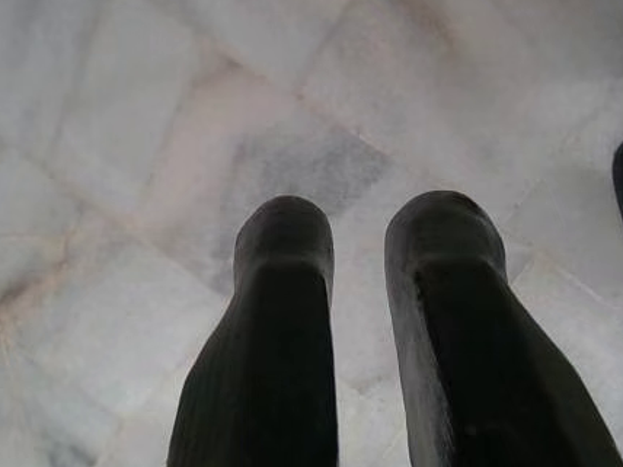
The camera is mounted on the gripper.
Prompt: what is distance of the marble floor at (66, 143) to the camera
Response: Roughly 0.720 m

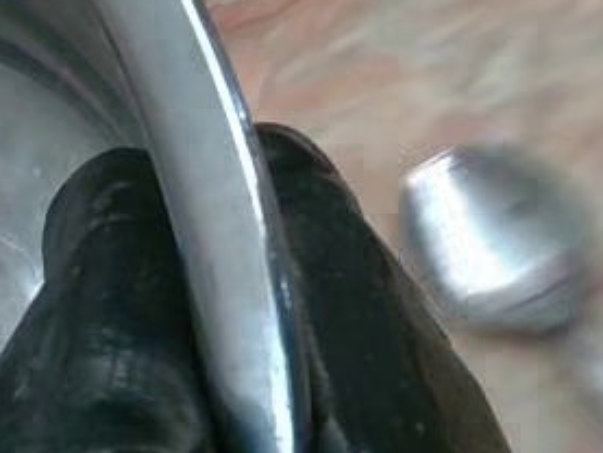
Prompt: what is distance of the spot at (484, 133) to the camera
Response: Roughly 0.319 m

